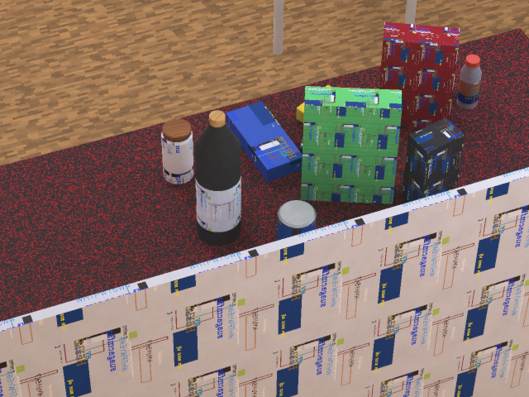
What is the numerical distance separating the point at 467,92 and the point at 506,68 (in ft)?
0.583

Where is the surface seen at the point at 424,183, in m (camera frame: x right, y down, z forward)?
(0.318, -0.030, 3.158)

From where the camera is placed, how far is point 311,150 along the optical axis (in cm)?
314.3

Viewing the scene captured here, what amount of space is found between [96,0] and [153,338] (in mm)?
2329

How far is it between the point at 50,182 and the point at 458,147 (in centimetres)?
83.7

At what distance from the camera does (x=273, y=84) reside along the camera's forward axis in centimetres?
461.2

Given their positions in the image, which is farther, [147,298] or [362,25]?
[362,25]

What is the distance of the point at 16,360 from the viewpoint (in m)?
2.628

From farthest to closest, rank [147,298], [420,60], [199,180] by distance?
1. [420,60]
2. [199,180]
3. [147,298]

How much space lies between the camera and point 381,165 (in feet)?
10.370

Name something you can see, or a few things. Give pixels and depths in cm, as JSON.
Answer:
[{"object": "box", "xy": [350, 144], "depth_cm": 312.4}, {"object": "bottle", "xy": [469, 83], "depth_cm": 338.8}]

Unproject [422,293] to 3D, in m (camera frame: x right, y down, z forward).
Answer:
(0.294, 0.176, 2.946)

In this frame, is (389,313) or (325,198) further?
(325,198)

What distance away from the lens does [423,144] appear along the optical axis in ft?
10.212

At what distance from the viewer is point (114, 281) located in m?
3.085

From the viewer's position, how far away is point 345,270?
2807 mm

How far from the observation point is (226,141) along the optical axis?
9.776 feet

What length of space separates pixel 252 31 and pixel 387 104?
69.80 inches
